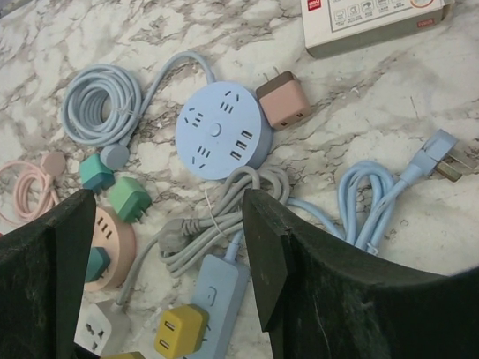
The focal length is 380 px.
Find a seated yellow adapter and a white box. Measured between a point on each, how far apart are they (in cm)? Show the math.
Seated yellow adapter: at (183, 324), depth ~ 34.7 cm
White box: at (393, 1), depth ~ 32.0 cm
Gap across the image ~ 33.6 cm
Depth gap = 34.7 - 32.0 = 2.7 cm
Distance = sqrt(gap across the image**2 + depth gap**2) = sqrt(33.6**2 + 2.7**2) = 33.7 cm
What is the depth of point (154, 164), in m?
0.49
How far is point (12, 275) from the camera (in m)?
0.08
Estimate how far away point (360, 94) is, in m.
0.36
